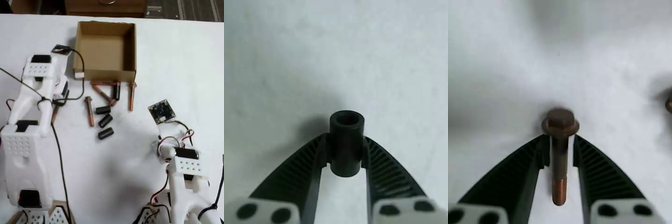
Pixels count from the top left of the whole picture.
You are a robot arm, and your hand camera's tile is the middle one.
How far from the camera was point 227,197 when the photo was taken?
0.428 feet

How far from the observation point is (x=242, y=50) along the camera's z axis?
12.8cm

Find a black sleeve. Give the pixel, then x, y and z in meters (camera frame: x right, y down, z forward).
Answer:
(347,140), at (0.006, 0.016, 0.116)

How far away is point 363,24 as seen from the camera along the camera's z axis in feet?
0.446

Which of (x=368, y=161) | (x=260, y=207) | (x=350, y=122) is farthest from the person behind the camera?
(x=350, y=122)

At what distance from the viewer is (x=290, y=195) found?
0.086 meters

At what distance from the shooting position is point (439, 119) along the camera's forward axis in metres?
0.144

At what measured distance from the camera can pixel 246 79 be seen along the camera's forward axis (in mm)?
129

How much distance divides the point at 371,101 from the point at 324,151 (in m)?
0.046

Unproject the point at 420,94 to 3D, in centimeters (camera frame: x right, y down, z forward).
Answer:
(5.9, -1.2, 14.2)

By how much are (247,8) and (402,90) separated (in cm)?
10.8

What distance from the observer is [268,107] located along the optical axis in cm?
13.1

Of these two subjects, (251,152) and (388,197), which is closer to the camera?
(388,197)

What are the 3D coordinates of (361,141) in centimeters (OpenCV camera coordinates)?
(1.5, 1.7, 12.1)

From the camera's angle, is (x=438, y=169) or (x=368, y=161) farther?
(x=438, y=169)

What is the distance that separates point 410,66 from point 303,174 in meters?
0.099

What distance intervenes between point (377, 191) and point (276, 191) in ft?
0.135

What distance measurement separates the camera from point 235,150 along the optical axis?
130 mm
